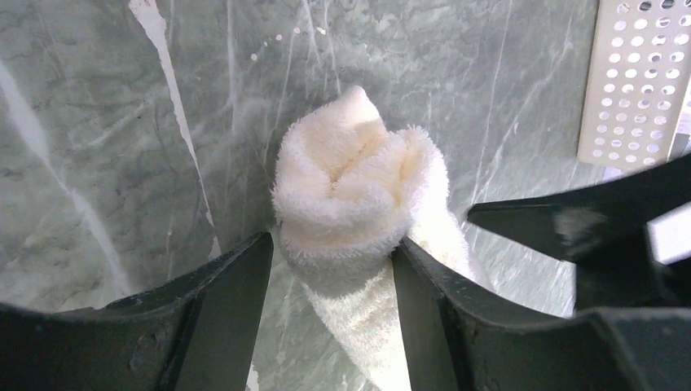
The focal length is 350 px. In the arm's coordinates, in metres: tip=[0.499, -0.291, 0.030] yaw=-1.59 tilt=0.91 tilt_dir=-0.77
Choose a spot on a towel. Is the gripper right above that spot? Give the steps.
Towel: at (361, 189)
Spot straight below the gripper: (330, 238)
Offset right in the picture ≈ -0.004 m
Offset up in the picture ≈ 0.027 m
Picture right, in the arm's axes = (cos(yaw), sin(yaw)) = (cos(-1.59), sin(-1.59)) = (-0.019, -1.000)
Picture up, in the arm's axes = (-sin(yaw), cos(yaw)) = (1.000, -0.019)
Move = offset right * picture right + offset up * picture up = -0.004 * (-0.019, -1.000) + 0.027 * (1.000, -0.019) = (0.027, 0.003) m
New position = tip + move = (0.499, -0.291) + (0.027, 0.003) = (0.526, -0.288) m
Length of the move = sqrt(0.027^2 + 0.003^2) = 0.027 m
Lined up (within 0.02 m)? 0.027 >= 0.02, so no
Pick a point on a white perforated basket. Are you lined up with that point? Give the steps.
White perforated basket: at (639, 73)
Spot straight below the gripper: (330, 238)
Offset right in the picture ≈ 0.364 m
Offset up in the picture ≈ 0.086 m
Picture right, in the arm's axes = (cos(yaw), sin(yaw)) = (cos(-1.59), sin(-1.59)) = (-0.019, -1.000)
Picture up, in the arm's axes = (-sin(yaw), cos(yaw)) = (1.000, -0.019)
Move = offset right * picture right + offset up * picture up = 0.364 * (-0.019, -1.000) + 0.086 * (1.000, -0.019) = (0.079, -0.366) m
New position = tip + move = (0.499, -0.291) + (0.079, -0.366) = (0.578, -0.657) m
Length of the move = sqrt(0.079^2 + (-0.366)^2) = 0.374 m
Lined up (within 0.02 m)? 0.374 >= 0.02, so no
